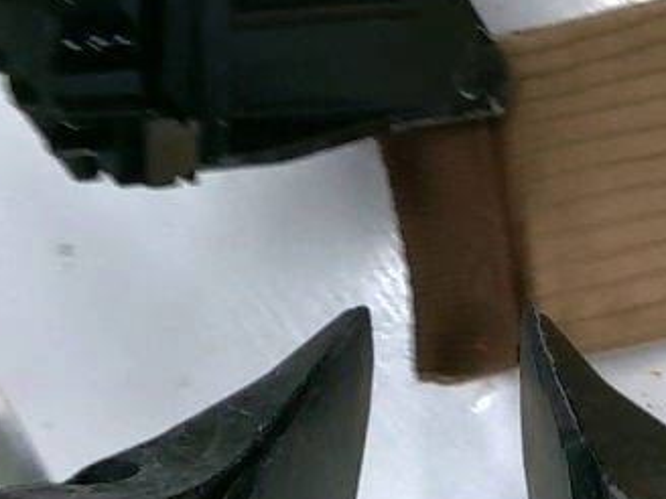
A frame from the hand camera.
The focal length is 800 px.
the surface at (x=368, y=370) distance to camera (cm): 15.3
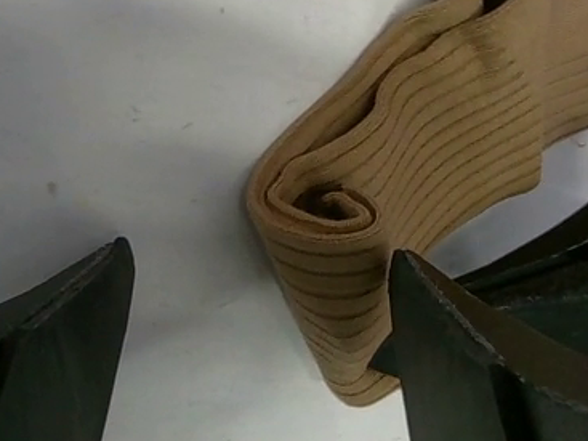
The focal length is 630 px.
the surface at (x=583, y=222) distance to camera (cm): 19.6
